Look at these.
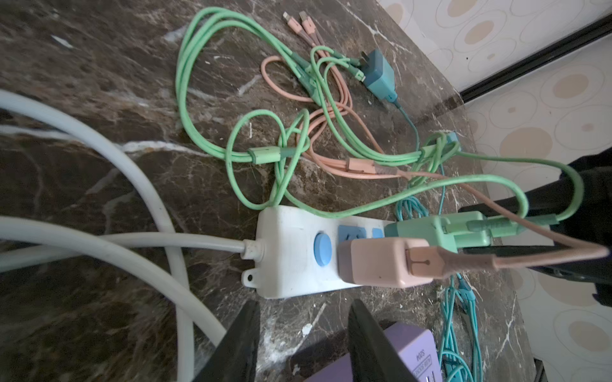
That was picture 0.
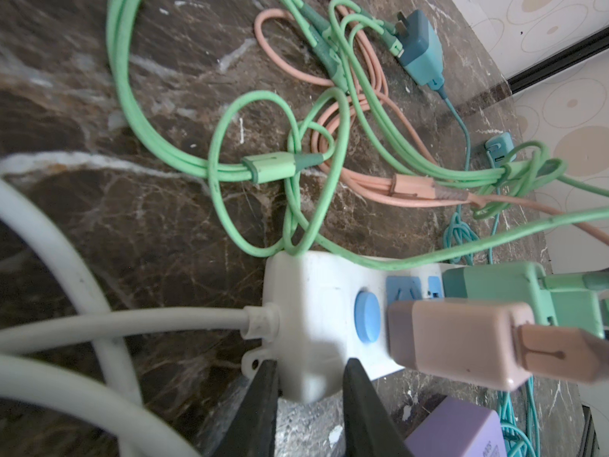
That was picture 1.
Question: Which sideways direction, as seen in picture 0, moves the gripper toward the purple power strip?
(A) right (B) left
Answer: A

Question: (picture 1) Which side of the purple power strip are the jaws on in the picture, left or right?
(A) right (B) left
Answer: B

